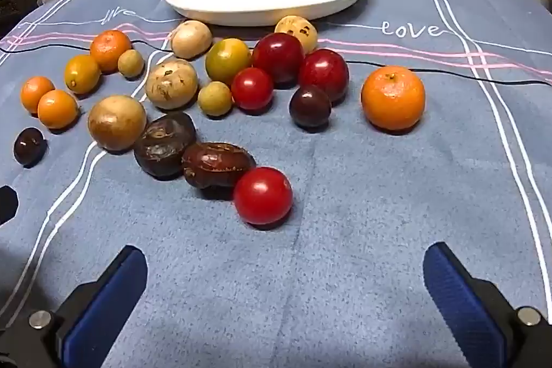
[request] If this photo were cropped to just its right half, would most of the dark cherry at x=31, y=146 survive the crop?
[reply] No
[request] When the dark cherry at x=31, y=146 and the red round fruit at x=262, y=192 are slid together sideways, which edge of the red round fruit at x=262, y=192 makes contact, left or right?
[reply] Left
